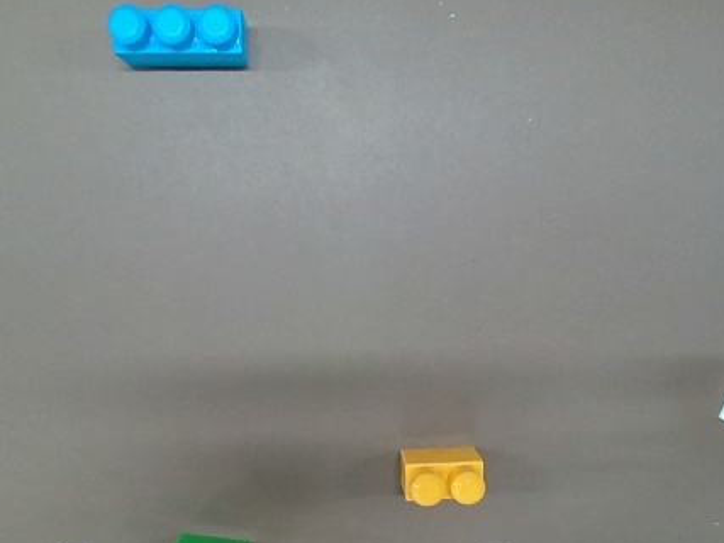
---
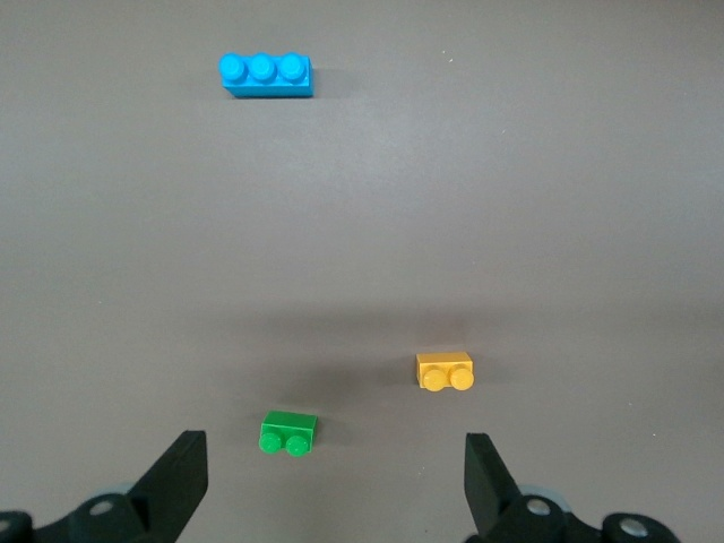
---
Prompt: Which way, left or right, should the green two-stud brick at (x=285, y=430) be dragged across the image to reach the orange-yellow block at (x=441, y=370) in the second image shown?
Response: right

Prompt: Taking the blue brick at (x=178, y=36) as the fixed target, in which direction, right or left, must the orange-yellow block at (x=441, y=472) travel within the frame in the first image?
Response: left

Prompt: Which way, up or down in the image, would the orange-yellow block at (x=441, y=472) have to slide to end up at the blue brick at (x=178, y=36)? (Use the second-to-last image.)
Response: up

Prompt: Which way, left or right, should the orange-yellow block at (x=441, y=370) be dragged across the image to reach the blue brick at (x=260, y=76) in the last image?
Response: left

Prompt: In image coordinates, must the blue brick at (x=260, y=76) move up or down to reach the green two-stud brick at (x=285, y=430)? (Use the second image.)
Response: down

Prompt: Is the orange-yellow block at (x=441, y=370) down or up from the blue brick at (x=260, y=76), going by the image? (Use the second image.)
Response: down

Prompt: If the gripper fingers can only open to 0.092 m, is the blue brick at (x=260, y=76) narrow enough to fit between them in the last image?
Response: yes

